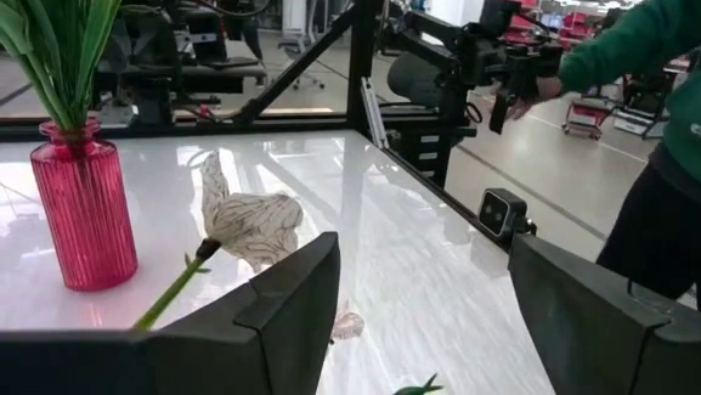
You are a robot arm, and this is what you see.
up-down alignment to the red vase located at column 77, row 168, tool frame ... 4 centimetres down
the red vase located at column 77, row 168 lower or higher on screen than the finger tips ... higher
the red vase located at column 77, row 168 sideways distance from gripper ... 25 centimetres to the left
